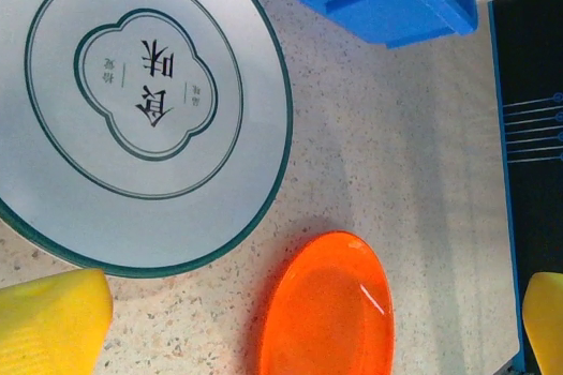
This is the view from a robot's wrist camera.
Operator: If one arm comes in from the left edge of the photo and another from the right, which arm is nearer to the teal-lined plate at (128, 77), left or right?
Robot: left
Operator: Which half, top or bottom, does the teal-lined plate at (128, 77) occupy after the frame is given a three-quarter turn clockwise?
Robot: bottom
